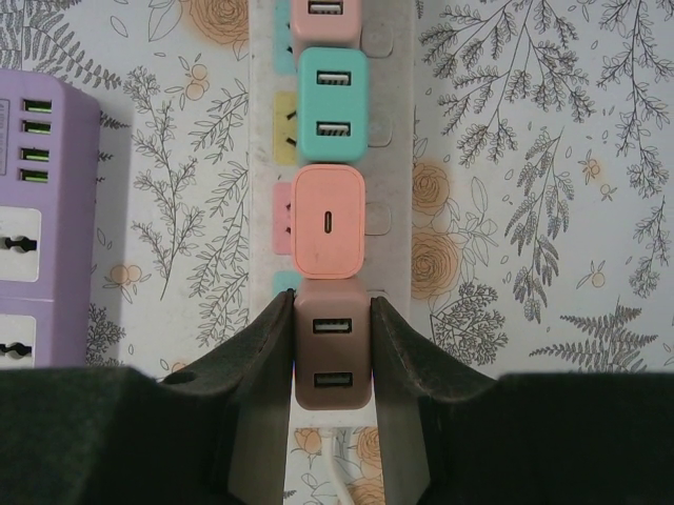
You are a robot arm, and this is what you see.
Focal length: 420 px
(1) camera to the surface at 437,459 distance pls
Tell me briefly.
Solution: Depth: 0.053 meters.
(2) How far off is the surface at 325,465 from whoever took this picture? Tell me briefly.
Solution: I'd estimate 0.235 meters.
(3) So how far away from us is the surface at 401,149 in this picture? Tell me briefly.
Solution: Depth: 0.191 meters.
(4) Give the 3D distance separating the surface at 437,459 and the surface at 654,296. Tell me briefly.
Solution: It's about 0.257 meters.
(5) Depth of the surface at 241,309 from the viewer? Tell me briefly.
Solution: Somewhere near 0.226 meters.
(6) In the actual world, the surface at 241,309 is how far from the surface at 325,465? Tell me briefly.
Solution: Approximately 0.101 meters.
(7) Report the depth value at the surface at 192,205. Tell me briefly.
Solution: Roughly 0.221 meters from the viewpoint.
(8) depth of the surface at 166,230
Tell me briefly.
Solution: The surface at 166,230 sits about 0.221 meters away.
